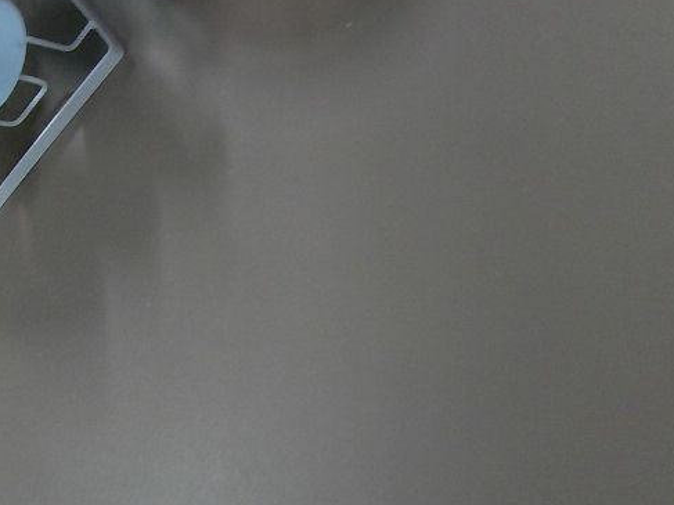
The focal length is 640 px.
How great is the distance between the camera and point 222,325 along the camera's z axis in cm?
42.2

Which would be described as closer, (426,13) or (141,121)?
(426,13)

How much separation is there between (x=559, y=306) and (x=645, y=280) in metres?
0.044

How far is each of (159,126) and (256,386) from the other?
186 mm

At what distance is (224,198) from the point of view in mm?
417

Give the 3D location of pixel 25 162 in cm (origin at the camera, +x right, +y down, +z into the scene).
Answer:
(-22.9, -6.6, 46.2)

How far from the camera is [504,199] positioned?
0.362m

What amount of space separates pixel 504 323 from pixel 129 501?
0.288 m

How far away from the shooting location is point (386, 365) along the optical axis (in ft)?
1.271

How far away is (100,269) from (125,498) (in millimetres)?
163

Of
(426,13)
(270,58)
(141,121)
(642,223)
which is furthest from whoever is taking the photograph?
(141,121)

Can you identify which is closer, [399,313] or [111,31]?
[399,313]

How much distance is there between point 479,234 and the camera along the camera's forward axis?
1.202 ft

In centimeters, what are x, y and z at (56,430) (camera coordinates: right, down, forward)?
(-20.7, 13.2, 46.9)

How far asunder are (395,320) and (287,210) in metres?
0.095

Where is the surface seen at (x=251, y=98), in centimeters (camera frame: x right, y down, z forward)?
(-5.5, -9.8, 40.7)

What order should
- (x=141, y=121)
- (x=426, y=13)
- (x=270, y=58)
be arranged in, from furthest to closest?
(x=141, y=121), (x=270, y=58), (x=426, y=13)

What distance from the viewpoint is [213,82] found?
415 mm

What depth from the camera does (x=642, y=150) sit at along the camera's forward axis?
0.339m

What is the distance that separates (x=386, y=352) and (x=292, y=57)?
0.623 feet

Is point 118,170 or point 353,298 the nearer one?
point 353,298

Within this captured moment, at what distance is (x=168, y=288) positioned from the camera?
1.421ft

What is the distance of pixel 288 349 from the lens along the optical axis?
0.407 meters
